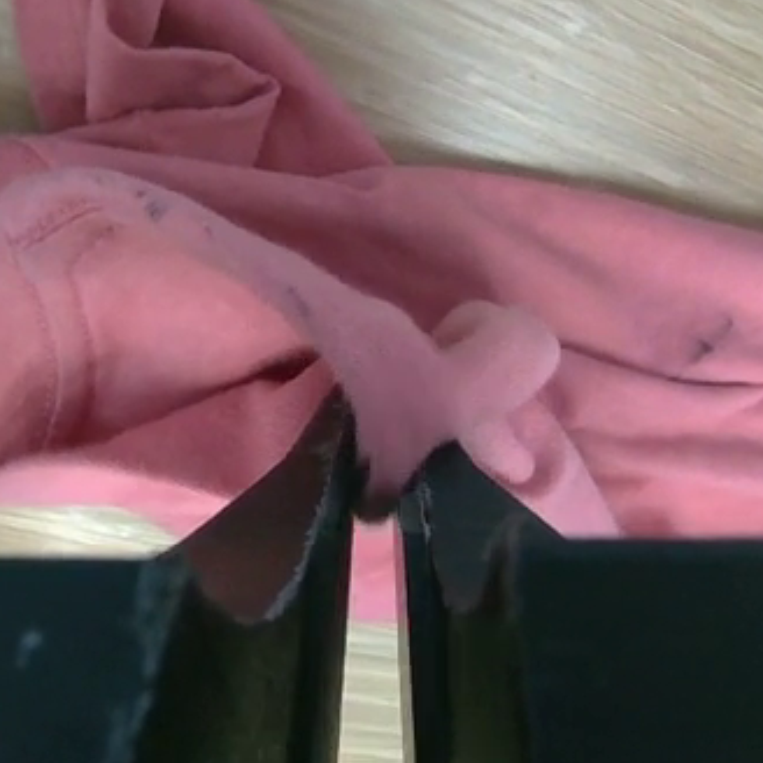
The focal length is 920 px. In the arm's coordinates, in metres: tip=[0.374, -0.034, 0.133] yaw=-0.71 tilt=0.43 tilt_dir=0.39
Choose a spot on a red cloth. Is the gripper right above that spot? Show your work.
Red cloth: at (105, 308)
Where the gripper would land: (300, 170)
Offset right in the image ≈ -0.051 m
Offset up in the image ≈ -0.020 m
Image right, in the arm's axes = (cos(yaw), sin(yaw)) = (cos(-0.71), sin(-0.71)) = (0.758, -0.652)
Image up, in the arm's axes = (-sin(yaw), cos(yaw)) = (0.652, 0.758)
Move = offset right × image right + offset up × image up = -0.051 × (0.758, -0.652) + (-0.020) × (0.652, 0.758) = (-0.052, 0.018) m
New position = tip + move = (0.374, -0.034) + (-0.052, 0.018) = (0.322, -0.016) m
Length of the move = √((-0.052)² + 0.018²) = 0.055 m
Lined up (within 0.02 m)? 0.055 ≥ 0.02, so no
